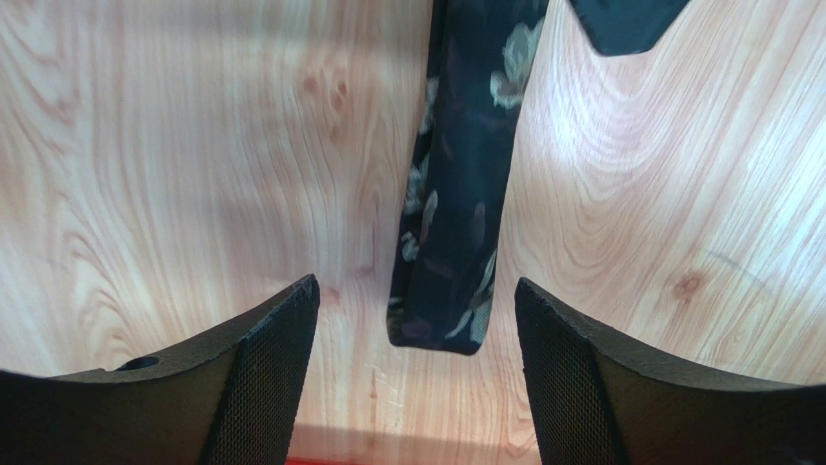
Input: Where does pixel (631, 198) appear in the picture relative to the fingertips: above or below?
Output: above
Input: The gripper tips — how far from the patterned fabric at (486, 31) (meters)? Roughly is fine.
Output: approx. 0.09 m
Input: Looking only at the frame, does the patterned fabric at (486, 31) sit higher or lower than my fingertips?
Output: higher
